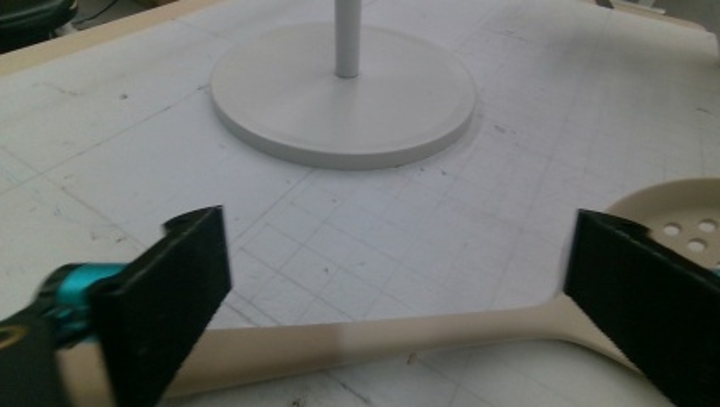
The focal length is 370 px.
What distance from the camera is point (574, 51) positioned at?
1.293 feet

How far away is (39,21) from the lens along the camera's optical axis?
857 millimetres

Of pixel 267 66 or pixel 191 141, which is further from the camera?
pixel 267 66

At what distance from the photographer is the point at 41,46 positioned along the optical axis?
1.076 feet

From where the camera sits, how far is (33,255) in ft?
0.594

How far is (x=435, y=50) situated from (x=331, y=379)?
0.983 ft

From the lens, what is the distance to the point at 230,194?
21.8 cm

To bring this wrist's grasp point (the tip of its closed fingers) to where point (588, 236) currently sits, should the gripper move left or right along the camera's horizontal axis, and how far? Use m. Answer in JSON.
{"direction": "right", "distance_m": 0.044}

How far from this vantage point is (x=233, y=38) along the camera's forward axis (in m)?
0.362

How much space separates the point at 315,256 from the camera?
19.1 cm

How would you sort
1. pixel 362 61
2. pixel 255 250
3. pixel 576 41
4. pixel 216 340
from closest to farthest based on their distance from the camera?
pixel 216 340, pixel 255 250, pixel 362 61, pixel 576 41

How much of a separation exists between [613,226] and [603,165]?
0.713ft

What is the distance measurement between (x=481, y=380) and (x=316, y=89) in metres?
0.223

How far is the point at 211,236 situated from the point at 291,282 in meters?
0.102

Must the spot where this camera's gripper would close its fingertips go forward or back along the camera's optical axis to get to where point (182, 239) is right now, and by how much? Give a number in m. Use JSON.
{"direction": "back", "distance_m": 0.041}

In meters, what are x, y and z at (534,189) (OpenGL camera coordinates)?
(0.113, 0.009, -0.238)

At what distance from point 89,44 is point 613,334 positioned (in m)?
0.435

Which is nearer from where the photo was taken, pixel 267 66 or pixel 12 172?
pixel 12 172

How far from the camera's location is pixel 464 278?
188mm

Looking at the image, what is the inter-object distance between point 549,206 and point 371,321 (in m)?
0.140

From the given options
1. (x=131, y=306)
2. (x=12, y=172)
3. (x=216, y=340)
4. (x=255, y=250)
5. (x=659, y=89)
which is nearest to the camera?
(x=131, y=306)

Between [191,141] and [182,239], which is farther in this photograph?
[191,141]

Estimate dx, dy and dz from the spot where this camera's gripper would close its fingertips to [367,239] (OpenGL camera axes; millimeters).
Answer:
(-6, -12, -87)

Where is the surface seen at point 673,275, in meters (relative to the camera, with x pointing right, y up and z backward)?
(0.056, -0.013, -0.066)

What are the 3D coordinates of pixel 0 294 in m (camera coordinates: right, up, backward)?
(-0.163, -0.041, -0.166)

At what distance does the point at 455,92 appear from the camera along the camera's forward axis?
0.963 ft

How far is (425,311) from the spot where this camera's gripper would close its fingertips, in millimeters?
78
